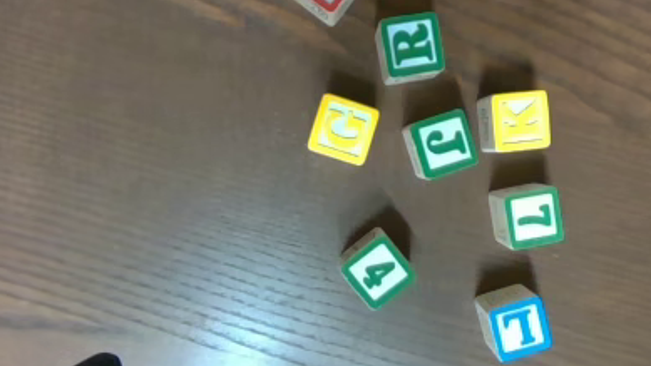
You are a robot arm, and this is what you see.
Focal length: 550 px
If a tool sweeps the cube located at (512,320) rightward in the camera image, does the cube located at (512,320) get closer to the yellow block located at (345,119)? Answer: no
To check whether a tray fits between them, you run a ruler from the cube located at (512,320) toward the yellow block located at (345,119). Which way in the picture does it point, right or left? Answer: left
